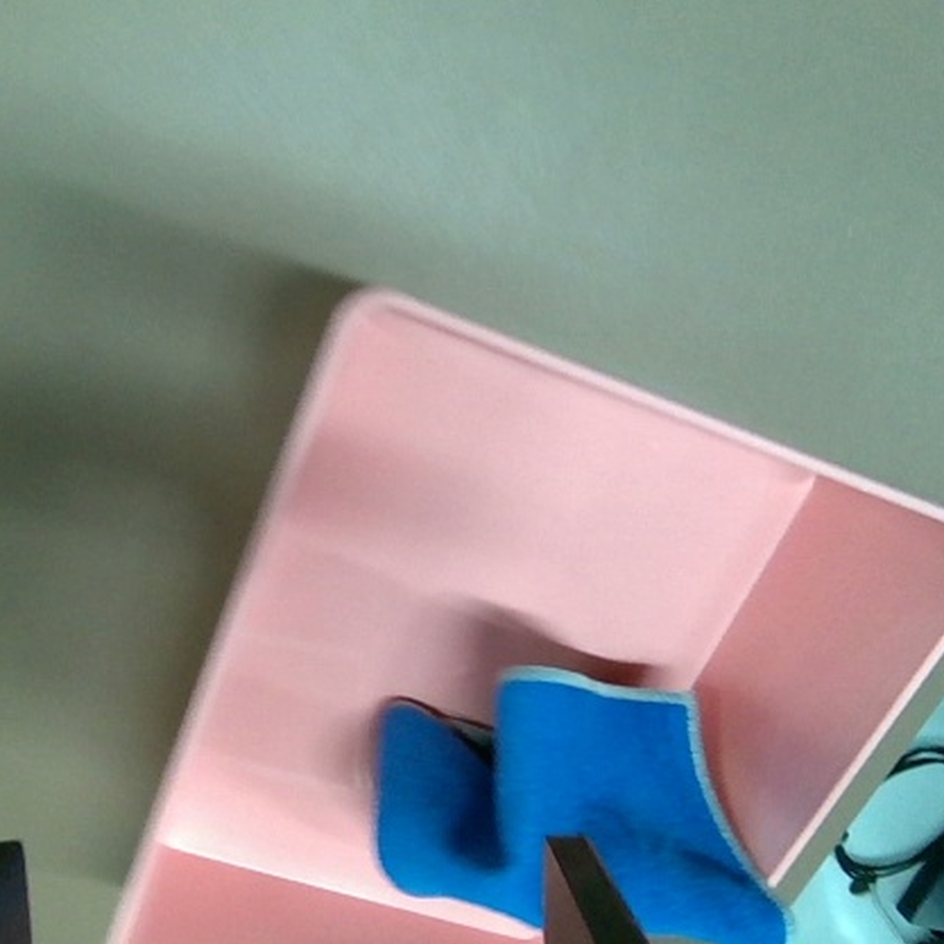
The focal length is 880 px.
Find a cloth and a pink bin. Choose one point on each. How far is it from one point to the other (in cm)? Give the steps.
Cloth: pixel (591, 800), depth ≈ 33.9 cm
Pink bin: pixel (524, 485), depth ≈ 38.0 cm
Difference in the image plane ≈ 12.6 cm
Depth difference = 38.0 - 33.9 = 4.1 cm
Distance = √(difference in the image plane² + depth difference²) = √(12.6² + 4.1²) = 13.3 cm
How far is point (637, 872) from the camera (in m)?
0.33
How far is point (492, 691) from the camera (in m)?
0.42
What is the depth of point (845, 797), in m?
0.44
